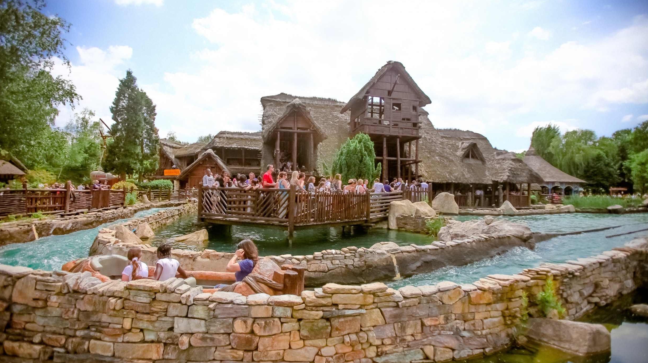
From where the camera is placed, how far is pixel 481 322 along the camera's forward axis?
4569mm

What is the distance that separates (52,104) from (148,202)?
67.8ft

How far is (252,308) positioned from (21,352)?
2.87m

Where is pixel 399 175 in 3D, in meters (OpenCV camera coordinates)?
(5.67, -0.50, 22.38)

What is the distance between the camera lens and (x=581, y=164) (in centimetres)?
3328

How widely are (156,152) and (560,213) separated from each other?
1522 inches

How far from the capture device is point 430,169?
25.3 metres

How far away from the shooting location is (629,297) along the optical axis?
21.4 feet

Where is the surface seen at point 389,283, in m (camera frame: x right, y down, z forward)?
(1.62, 2.54, 7.43)

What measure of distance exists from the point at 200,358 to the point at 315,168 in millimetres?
18001

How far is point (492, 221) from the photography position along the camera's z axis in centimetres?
1195

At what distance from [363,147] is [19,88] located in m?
15.7

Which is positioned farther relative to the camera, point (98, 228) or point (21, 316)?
point (98, 228)

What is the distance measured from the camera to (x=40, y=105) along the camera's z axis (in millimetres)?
4861

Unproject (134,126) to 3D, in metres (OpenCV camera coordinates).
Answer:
(-19.10, -5.56, 29.89)

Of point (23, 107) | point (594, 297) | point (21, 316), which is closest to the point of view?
point (21, 316)

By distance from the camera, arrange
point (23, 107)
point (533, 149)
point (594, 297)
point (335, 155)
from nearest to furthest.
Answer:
1. point (23, 107)
2. point (594, 297)
3. point (335, 155)
4. point (533, 149)

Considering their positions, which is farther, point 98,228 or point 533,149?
point 533,149

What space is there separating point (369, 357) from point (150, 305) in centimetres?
284

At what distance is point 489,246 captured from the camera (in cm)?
957

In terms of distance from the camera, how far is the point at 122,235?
869 centimetres

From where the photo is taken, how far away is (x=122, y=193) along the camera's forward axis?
1945cm

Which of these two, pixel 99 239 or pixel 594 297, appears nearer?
pixel 594 297
